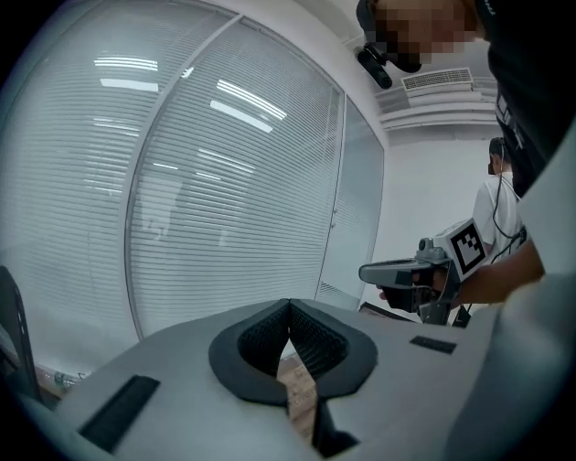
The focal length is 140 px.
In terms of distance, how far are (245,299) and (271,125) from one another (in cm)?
94.6

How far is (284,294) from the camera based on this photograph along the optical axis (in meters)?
0.840

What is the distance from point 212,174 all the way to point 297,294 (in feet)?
2.884

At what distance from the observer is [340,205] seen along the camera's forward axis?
1054mm

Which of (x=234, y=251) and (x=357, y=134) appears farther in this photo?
(x=357, y=134)

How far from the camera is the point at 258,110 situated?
0.575 m

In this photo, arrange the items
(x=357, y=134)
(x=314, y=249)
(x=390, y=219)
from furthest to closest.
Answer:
(x=390, y=219), (x=357, y=134), (x=314, y=249)

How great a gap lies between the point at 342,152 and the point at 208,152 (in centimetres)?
98.1

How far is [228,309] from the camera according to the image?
0.630 meters

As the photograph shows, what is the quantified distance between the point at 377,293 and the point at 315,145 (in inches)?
80.30

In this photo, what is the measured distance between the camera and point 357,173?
3.901ft

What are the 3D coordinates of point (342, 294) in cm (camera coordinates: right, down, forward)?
(56.1, 65.7, 129.6)

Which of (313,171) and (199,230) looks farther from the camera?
(313,171)

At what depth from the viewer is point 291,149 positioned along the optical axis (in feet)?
2.392

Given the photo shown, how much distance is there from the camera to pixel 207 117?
44.7 centimetres

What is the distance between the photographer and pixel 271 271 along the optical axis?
2.481 ft

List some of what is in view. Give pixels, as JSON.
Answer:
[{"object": "glass wall", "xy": [224, 180]}]

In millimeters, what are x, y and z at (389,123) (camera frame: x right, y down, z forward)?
(1526, -1634, 1494)
